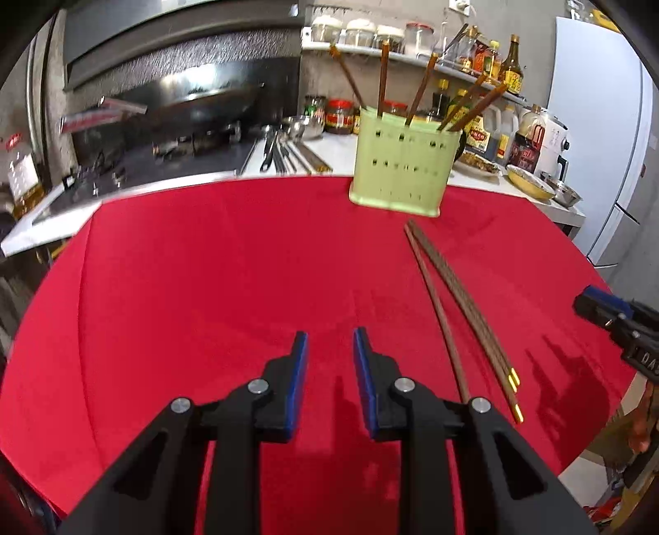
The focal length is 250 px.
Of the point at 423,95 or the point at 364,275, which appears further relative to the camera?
the point at 423,95

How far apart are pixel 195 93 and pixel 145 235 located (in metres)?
0.621

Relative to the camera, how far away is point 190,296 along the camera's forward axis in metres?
0.213

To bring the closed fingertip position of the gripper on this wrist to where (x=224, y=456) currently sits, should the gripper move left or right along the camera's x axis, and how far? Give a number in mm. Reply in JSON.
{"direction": "left", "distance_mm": 26}

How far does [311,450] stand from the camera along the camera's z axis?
133mm

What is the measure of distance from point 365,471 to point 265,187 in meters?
0.385

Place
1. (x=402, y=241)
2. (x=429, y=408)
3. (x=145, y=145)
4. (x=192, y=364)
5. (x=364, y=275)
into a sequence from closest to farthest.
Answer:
(x=429, y=408) < (x=192, y=364) < (x=364, y=275) < (x=402, y=241) < (x=145, y=145)

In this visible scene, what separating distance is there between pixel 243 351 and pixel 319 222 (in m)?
0.187

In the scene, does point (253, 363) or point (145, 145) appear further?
point (145, 145)

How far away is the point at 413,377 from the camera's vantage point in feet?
0.568

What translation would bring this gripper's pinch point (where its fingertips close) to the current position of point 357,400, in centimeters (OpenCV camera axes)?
(2.0, 5.0, 2.9)

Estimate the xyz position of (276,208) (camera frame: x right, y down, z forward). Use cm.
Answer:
(-7.1, -9.3, 32.9)

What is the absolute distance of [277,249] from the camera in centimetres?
26.8

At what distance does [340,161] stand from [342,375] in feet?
1.489

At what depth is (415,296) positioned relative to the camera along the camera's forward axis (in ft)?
0.763

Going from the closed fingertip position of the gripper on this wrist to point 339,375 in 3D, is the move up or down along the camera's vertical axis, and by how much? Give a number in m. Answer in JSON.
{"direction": "down", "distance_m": 0.036}

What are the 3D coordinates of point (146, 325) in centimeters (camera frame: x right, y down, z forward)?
(-16.5, 4.3, 18.4)

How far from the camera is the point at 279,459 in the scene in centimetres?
12.6

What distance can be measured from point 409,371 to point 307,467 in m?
0.102

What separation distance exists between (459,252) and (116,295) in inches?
15.96

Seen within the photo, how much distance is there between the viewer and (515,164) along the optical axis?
65.2 centimetres

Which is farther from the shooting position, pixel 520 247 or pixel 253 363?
pixel 520 247

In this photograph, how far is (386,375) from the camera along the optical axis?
85 millimetres

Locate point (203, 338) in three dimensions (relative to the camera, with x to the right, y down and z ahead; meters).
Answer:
(-0.101, 0.049, 0.184)

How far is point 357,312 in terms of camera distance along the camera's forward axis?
21.5cm

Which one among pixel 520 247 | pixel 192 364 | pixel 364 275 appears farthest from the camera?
pixel 520 247

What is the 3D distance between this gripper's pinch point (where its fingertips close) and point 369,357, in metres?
0.039
